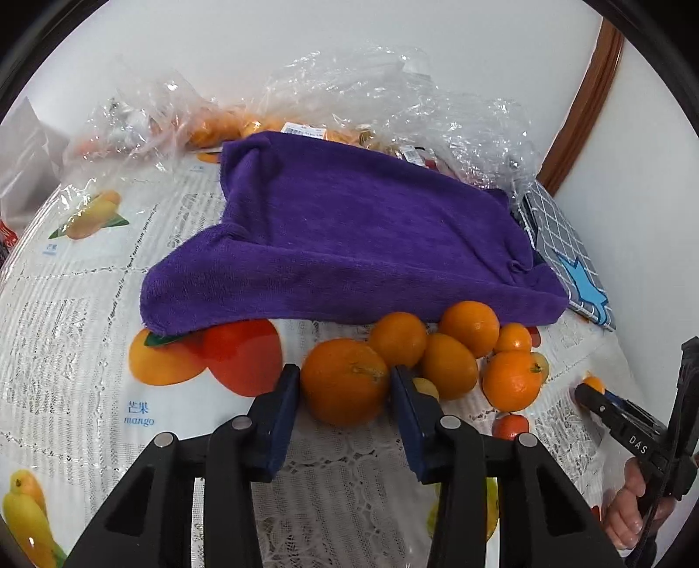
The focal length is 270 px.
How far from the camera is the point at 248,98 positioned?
0.27 meters

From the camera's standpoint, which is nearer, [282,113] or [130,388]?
[130,388]

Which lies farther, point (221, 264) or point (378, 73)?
point (378, 73)

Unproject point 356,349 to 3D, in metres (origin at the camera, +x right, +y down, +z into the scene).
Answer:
(0.005, 0.020, 0.116)

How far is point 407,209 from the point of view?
0.28 meters

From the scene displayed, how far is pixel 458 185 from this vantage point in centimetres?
32.1

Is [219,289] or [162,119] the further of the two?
[162,119]

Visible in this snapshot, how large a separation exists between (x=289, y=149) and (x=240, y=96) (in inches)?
6.14

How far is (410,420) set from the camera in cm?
8.2

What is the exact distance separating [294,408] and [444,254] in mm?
199

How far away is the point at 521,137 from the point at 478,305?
0.35 metres

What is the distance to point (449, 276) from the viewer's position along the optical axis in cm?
16.1

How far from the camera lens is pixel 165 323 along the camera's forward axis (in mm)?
115

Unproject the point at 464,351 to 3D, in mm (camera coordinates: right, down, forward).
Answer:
(66, 27, 138)

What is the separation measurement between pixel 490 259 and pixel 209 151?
350 mm

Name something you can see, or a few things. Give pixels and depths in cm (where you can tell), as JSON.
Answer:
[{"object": "folded purple terry towel", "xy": [349, 244], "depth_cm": 20.3}, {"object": "white lace-pattern tablecloth", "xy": [78, 315]}]

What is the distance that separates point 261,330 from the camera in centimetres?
14.1

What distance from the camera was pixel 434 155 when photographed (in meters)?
0.34
